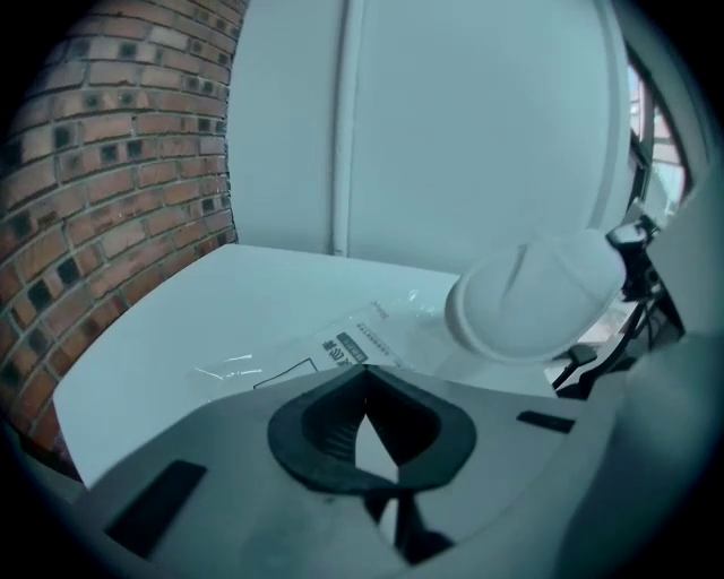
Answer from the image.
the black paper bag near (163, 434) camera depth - not visible
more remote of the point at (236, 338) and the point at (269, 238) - the point at (269, 238)
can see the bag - true
